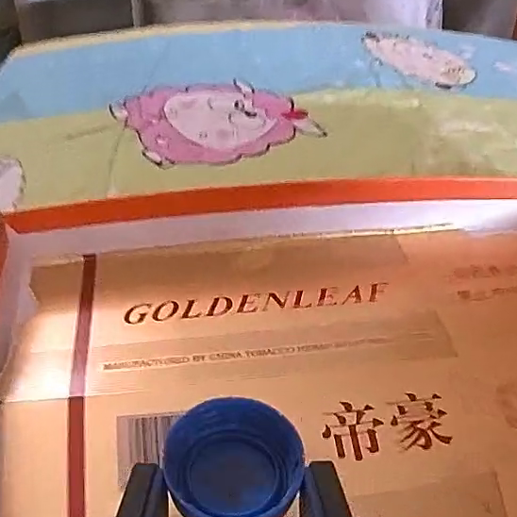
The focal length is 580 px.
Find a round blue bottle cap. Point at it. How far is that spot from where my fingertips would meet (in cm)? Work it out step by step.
Where the fingertips would meet: pixel (235, 481), depth ≈ 13.1 cm
Round blue bottle cap: pixel (233, 456), depth ≈ 12.6 cm
Forward = object depth - fingertip depth = 12.6 - 13.1 = -0.5 cm
Right of the fingertips ≈ 0.0 cm
Down from the fingertips ≈ -0.7 cm
Distance = √(forward² + right² + down²) = √((-0.5)² + 0.0² + (-0.7)²) = 0.9 cm
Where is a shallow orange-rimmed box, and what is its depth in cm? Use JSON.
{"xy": [475, 205], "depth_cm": 27.0}
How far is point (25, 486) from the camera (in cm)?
19.1
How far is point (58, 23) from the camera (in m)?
1.438
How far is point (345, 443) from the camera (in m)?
0.202
